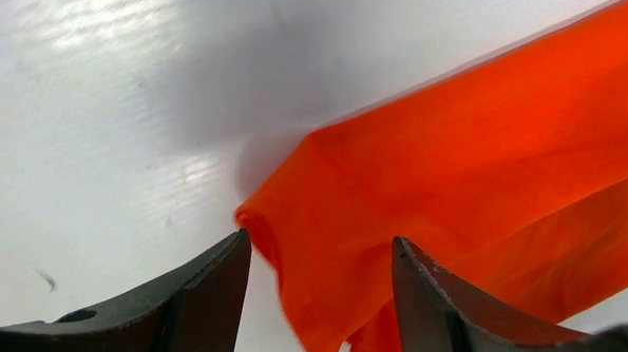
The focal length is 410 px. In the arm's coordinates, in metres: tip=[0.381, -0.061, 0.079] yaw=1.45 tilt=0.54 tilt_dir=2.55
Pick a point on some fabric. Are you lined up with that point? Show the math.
Fabric: pixel (526, 168)
Going straight down, the gripper lands at: (295, 188)
Offset right in the picture ≈ 0.134 m
Offset up in the picture ≈ -0.003 m
Picture right, in the arm's axes = (cos(yaw), sin(yaw)) = (cos(1.45), sin(1.45)) = (0.121, 0.993)
Picture up, in the arm's axes = (-sin(yaw), cos(yaw)) = (-0.993, 0.121)
Move = offset right · picture right + offset up · picture up = 0.134 · (0.121, 0.993) + (-0.003) · (-0.993, 0.121) = (0.019, 0.133) m
New position = tip + move = (0.381, -0.061) + (0.019, 0.133) = (0.400, 0.072) m
Distance to move = √(0.019² + 0.133²) = 0.134 m
Lined up (within 0.02 m)? 0.134 ≥ 0.02, so no
